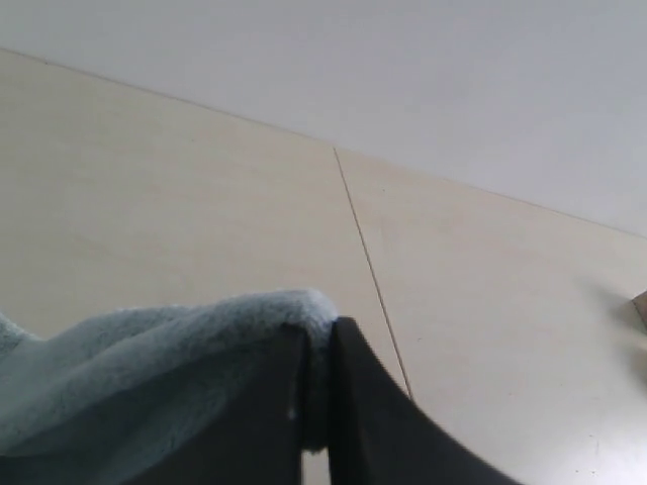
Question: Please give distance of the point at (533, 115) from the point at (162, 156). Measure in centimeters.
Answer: 53.1cm

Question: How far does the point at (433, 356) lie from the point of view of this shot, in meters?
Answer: 0.544m

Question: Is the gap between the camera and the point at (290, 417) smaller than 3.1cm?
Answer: no

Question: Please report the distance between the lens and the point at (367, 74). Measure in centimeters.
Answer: 63.9cm

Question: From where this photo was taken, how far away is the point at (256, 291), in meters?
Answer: 0.489m

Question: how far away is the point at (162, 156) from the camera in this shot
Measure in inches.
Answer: 21.9in

